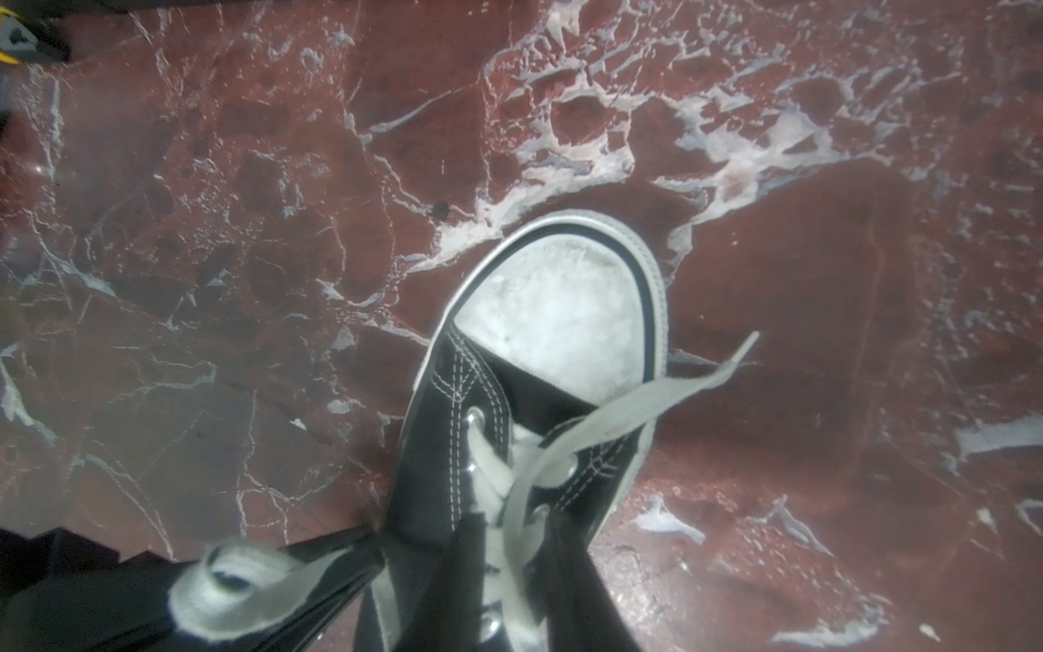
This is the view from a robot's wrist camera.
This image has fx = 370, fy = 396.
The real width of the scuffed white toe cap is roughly 5.5 cm.
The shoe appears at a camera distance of 11.7 cm.
